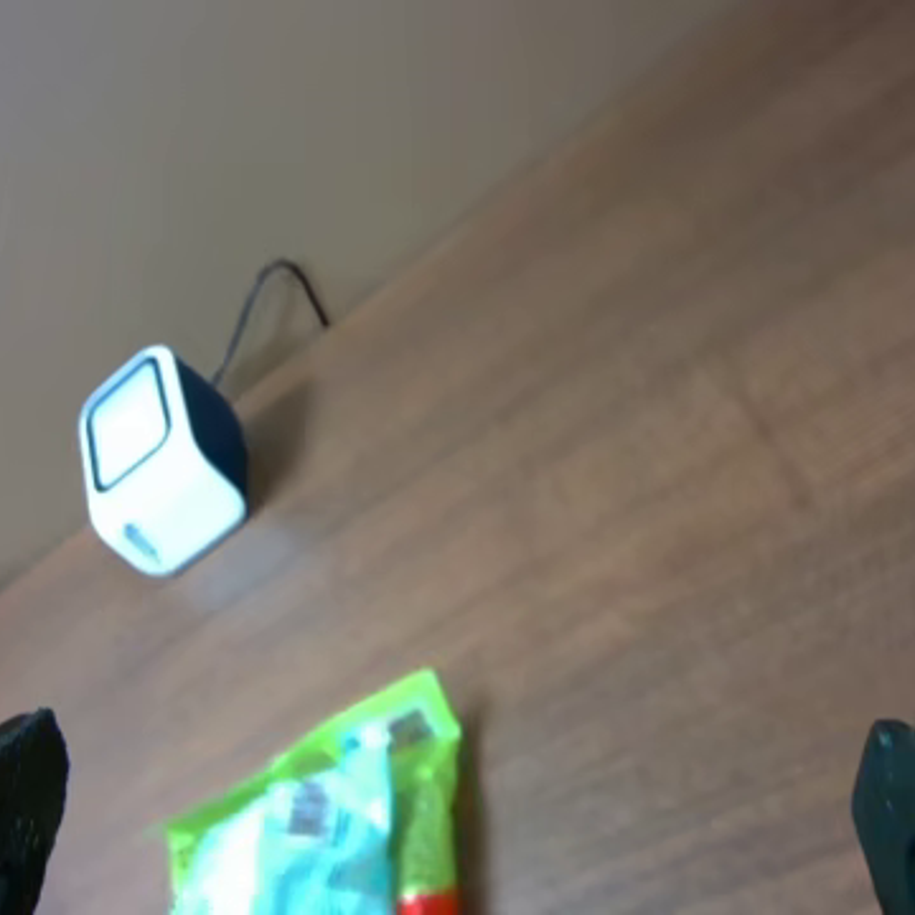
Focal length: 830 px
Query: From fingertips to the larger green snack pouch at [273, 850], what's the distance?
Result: 20.0 cm.
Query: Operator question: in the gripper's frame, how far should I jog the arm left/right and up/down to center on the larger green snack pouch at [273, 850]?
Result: 6.0 cm left / 15.3 cm down.
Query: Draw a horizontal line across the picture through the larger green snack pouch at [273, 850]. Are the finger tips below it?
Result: No.
